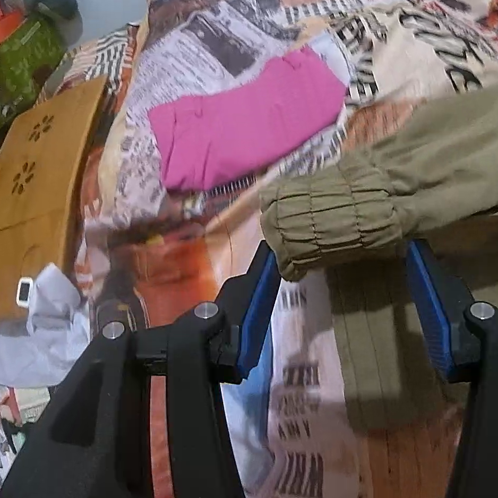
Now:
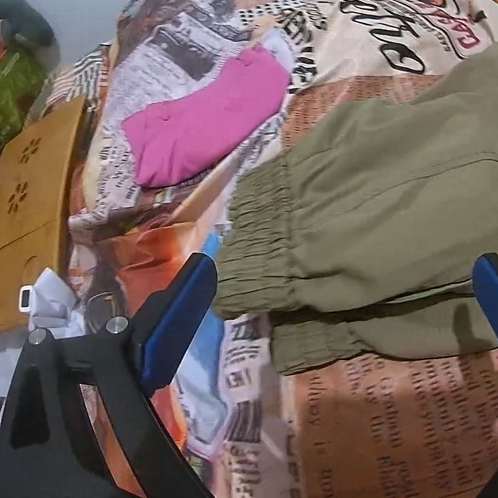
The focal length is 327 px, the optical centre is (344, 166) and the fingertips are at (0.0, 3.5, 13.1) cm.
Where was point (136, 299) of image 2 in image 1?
[157, 317]
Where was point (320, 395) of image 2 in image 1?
[399, 452]
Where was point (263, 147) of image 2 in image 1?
[315, 164]
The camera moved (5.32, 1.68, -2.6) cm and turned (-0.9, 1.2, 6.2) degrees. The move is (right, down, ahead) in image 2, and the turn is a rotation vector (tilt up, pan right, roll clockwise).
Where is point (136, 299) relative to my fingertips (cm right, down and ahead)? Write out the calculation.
In image 1: (157, 317)
Lens distortion: too large to triangulate
Depth ≈ 25.5 cm
Right of the camera ≈ -20.6 cm
Down from the camera ≈ 13.1 cm
Offset = (right, down, depth) − fingertips = (-20.6, 13.1, 25.5) − (0.0, 3.5, 13.1) = (-20.6, 9.6, 12.4) cm
Would the fingertips close on that exact spot? no
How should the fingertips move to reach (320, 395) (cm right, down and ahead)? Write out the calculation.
In image 1: (399, 452)
Lens distortion: too large to triangulate
Depth ≈ 14.4 cm
Right of the camera ≈ -1.3 cm
Down from the camera ≈ 12.3 cm
Offset = (right, down, depth) − fingertips = (-1.3, 12.3, 14.4) − (0.0, 3.5, 13.1) = (-1.3, 8.8, 1.3) cm
Would the fingertips close on that exact spot? no
